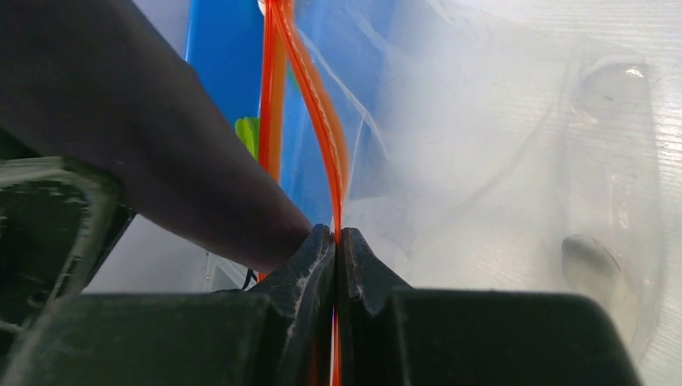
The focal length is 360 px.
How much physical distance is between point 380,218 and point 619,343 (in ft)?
1.279

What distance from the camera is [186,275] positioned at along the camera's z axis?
70.7 centimetres

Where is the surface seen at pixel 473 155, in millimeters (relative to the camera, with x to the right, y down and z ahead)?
(127, -36, 343)

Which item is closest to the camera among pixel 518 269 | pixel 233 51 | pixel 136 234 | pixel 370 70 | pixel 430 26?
pixel 518 269

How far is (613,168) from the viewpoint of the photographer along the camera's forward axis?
26.6 centimetres

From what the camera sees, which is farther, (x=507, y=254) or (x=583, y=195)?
(x=507, y=254)

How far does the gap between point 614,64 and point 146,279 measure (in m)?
0.730

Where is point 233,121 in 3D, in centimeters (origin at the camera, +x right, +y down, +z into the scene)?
(-17.1, -11.3, 57.1)

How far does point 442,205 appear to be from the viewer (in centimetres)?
36.6

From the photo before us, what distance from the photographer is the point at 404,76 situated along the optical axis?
39.9 centimetres

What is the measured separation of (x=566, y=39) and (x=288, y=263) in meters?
0.309

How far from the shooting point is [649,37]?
0.252 metres

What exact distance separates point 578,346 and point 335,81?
1.544 ft

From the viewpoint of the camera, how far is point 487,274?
0.332m

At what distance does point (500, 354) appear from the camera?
3.1 cm

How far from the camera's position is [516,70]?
31.6 centimetres

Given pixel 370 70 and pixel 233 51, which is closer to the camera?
pixel 370 70

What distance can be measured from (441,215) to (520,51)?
0.167 metres

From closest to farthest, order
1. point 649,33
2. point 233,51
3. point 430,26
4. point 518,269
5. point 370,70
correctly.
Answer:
point 649,33
point 518,269
point 430,26
point 370,70
point 233,51

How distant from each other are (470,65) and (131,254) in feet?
2.006

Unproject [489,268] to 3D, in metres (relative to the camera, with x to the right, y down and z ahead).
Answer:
(0.137, 0.070, 0.332)

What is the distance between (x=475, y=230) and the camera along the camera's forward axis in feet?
1.120

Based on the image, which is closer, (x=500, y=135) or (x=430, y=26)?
(x=500, y=135)
